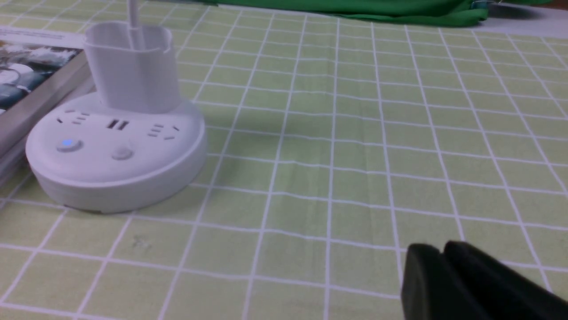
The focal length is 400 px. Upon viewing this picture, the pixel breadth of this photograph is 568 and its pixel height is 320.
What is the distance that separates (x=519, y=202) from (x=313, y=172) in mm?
170

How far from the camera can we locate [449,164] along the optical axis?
364 mm

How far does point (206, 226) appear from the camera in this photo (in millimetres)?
295

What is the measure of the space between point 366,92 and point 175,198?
24.6 centimetres

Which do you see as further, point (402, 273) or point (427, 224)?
point (427, 224)

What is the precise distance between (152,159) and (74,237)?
7.5 cm

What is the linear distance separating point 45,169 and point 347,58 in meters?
0.361

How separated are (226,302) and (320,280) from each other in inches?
2.45

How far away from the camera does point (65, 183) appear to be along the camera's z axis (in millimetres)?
282

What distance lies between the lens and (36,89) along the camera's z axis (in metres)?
0.349

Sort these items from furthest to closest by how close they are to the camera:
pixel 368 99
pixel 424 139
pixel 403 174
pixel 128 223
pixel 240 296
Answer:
pixel 368 99, pixel 424 139, pixel 403 174, pixel 128 223, pixel 240 296

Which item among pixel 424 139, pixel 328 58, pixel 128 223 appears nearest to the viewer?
pixel 128 223

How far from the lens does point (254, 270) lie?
0.269 meters

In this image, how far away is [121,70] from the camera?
319 millimetres

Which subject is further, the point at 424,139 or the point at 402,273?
the point at 424,139

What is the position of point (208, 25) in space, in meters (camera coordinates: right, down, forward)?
(-0.117, -0.198, 0.566)

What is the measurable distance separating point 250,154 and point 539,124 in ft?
0.988

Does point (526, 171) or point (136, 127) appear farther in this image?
point (526, 171)

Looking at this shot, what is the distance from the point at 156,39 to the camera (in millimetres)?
328

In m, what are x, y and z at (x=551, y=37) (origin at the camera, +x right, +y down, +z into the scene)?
(0.382, -0.191, 0.594)

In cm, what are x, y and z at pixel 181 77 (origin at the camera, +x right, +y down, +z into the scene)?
(-12.5, -10.1, 45.4)

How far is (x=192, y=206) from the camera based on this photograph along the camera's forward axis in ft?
1.016

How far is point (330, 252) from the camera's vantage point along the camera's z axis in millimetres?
284
